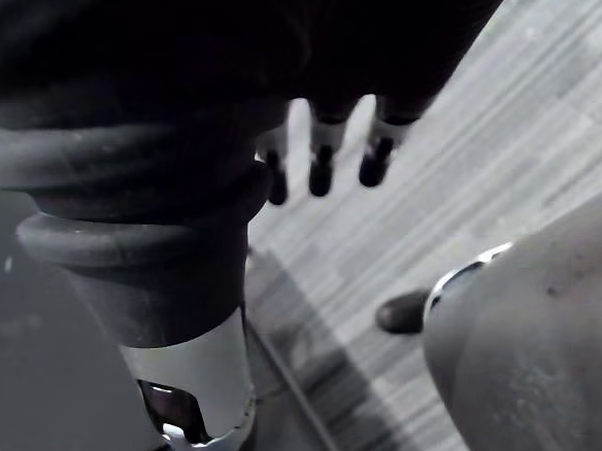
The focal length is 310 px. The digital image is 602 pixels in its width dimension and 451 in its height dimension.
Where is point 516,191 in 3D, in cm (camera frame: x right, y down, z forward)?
(36.0, -5.8, 51.9)

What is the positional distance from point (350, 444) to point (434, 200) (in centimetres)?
46.4

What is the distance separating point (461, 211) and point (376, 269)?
6.99 inches

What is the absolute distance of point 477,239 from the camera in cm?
52.8

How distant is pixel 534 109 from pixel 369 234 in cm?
34.3

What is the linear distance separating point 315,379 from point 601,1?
818 mm

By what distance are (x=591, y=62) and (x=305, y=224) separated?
0.55 m

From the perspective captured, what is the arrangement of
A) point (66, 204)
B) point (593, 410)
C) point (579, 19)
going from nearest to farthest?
1. point (66, 204)
2. point (593, 410)
3. point (579, 19)

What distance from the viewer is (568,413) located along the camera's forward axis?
9.4 cm

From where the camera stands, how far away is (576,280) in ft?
0.33

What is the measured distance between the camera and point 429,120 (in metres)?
0.59

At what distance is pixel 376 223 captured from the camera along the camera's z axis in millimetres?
590

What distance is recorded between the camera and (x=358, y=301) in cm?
58.2

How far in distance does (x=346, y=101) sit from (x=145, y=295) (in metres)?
0.07

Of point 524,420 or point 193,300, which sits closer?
point 193,300

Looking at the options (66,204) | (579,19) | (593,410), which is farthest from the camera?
(579,19)

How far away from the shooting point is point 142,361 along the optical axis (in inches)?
2.74

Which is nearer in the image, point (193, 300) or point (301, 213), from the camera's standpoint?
point (193, 300)

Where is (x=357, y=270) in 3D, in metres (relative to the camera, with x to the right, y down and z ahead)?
(0.108, 0.084, 0.591)

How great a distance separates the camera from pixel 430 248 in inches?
21.72

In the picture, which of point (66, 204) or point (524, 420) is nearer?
point (66, 204)

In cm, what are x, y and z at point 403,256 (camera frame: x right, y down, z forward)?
(18.6, 5.6, 56.2)

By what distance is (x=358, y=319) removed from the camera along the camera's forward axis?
578 mm
